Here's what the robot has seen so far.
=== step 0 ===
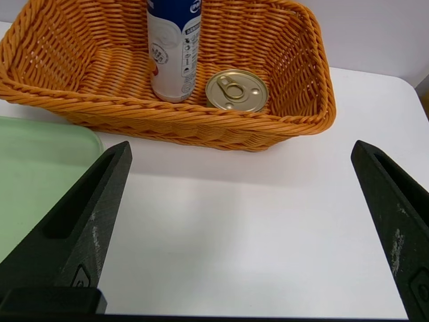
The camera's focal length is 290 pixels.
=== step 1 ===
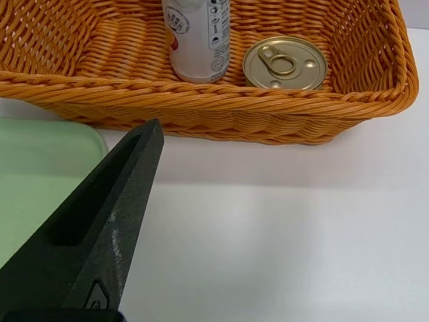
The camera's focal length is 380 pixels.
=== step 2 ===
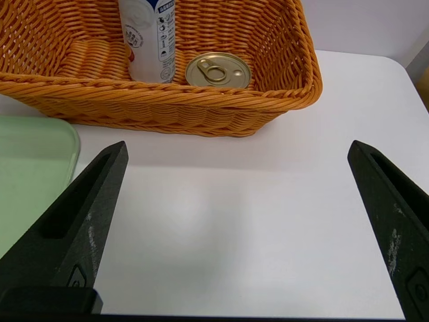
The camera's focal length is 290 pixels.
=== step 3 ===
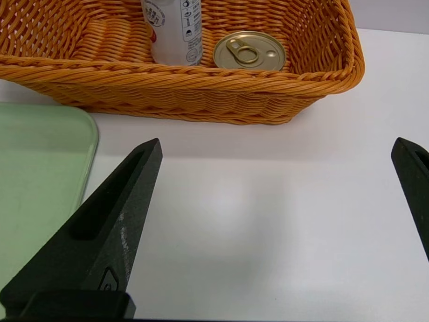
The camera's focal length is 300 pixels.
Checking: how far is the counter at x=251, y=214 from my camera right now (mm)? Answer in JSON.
{"result_mm": 255}
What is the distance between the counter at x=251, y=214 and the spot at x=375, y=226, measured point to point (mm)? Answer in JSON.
{"result_mm": 108}
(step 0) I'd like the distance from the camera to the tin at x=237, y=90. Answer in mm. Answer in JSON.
{"result_mm": 315}
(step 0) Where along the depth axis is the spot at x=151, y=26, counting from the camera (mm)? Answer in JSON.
{"result_mm": 263}
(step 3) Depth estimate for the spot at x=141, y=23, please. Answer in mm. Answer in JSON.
{"result_mm": 358}
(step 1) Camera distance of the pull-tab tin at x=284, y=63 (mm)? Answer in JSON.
{"result_mm": 300}
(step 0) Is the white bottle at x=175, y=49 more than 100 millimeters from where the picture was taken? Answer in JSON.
{"result": true}
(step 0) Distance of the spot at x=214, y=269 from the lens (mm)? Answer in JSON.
{"result_mm": 262}
